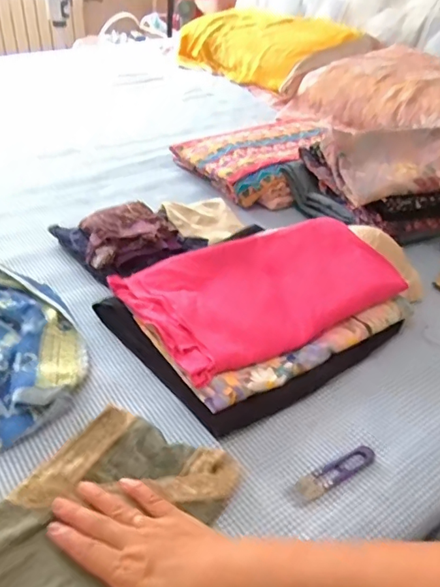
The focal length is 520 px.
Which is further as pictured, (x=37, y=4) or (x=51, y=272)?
(x=37, y=4)

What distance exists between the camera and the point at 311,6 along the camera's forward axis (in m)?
1.702

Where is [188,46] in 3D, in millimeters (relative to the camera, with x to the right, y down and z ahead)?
(-100, -795, 1646)

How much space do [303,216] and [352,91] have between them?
47.0 cm

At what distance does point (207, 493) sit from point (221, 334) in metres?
0.177

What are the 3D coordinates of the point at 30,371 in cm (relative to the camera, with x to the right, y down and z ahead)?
(-19.8, 8.1, 54.1)

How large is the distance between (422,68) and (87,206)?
2.882 ft

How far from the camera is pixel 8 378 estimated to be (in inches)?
21.28

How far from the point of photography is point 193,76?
1.568 m

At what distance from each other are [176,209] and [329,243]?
26.9 centimetres

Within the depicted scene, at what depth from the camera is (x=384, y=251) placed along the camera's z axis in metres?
0.705

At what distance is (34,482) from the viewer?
454mm

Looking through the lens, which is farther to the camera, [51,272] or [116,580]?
[51,272]

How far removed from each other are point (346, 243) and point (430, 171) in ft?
0.790

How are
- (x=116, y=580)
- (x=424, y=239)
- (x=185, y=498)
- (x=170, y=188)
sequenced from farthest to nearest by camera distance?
(x=170, y=188) > (x=424, y=239) > (x=185, y=498) > (x=116, y=580)

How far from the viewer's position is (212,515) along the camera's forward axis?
18.39 inches

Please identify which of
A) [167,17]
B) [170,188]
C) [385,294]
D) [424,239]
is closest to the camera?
[385,294]

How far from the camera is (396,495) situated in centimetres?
49.7

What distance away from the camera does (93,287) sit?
699 mm

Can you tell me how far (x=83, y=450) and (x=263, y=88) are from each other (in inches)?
46.33

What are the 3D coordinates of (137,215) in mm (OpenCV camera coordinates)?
(-125, -119, 778)

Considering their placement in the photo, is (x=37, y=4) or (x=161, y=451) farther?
(x=37, y=4)

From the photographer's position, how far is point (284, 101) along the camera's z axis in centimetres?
132.6
